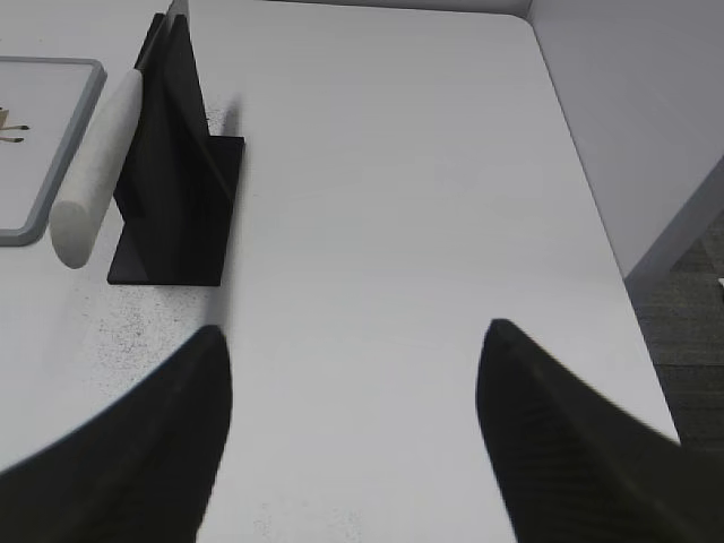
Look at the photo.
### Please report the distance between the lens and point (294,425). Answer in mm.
343 millimetres

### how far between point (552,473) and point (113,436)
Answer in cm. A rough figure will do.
6 centimetres

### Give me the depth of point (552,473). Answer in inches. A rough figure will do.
3 inches

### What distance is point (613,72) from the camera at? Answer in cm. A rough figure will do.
46 centimetres

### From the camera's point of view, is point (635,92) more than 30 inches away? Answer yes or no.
No

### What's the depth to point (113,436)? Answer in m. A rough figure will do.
0.08 metres

